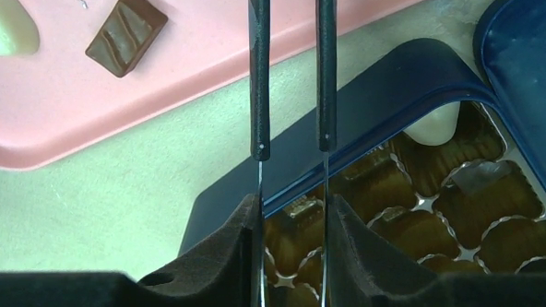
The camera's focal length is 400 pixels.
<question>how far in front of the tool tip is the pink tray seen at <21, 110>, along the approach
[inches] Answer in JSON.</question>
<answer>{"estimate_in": 2.9}</answer>
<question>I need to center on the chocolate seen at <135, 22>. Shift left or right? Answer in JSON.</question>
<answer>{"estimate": "left"}</answer>
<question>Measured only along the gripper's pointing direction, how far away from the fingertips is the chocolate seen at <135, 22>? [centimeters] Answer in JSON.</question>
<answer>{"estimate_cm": 7.3}</answer>
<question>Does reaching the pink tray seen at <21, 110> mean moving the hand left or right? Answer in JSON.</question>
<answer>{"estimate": "left"}</answer>
